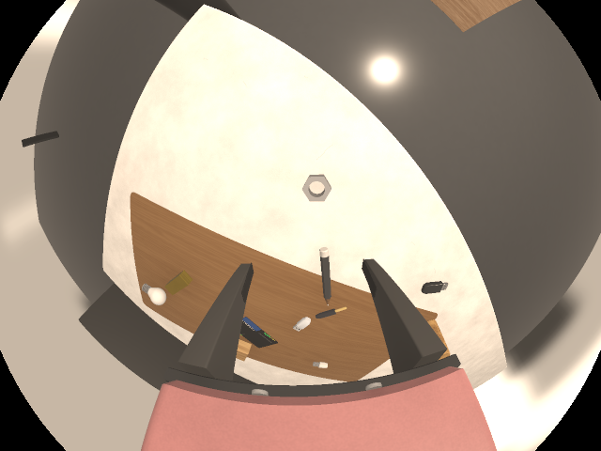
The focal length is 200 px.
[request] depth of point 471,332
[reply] 29.6 cm
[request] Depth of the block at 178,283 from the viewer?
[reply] 27.7 cm
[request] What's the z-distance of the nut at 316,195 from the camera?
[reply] 20.7 cm
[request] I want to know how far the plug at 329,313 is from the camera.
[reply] 27.5 cm
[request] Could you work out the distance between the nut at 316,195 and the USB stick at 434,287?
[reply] 21.7 cm
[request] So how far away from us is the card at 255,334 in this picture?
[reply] 32.8 cm
